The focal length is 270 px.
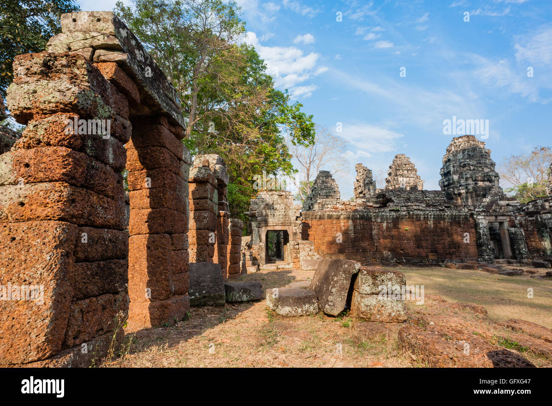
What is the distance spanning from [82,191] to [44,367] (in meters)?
1.59

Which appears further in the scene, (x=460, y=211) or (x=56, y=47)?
(x=460, y=211)

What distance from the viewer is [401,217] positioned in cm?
1719

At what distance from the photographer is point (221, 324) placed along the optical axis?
461 cm

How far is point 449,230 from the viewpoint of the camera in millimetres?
17578

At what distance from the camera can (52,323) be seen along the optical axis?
7.66 feet

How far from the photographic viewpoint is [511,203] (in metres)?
19.1

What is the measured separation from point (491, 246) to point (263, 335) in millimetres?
20066

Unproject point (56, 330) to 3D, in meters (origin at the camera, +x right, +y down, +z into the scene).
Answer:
(-1.95, 1.13, 2.38)

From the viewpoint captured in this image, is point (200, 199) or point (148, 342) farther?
point (200, 199)

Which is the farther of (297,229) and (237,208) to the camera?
(237,208)

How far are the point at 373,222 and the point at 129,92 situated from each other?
15.7m

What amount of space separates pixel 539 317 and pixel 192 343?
7.05m

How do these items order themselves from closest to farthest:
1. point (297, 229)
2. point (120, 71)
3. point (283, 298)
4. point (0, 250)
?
point (0, 250)
point (120, 71)
point (283, 298)
point (297, 229)

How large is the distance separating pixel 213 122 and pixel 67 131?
17.7 meters

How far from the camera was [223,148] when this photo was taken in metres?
17.4

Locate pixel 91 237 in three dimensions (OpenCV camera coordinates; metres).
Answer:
(-1.92, 0.35, 2.78)

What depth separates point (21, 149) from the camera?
2.68m

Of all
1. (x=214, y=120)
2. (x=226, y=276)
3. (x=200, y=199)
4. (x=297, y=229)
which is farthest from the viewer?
(x=214, y=120)

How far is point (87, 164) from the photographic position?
2.82 meters

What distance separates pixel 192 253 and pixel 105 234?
4268 millimetres

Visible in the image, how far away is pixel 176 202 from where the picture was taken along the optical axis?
488 cm

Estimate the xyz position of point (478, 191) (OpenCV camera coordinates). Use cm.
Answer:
(1639, -89, 2167)
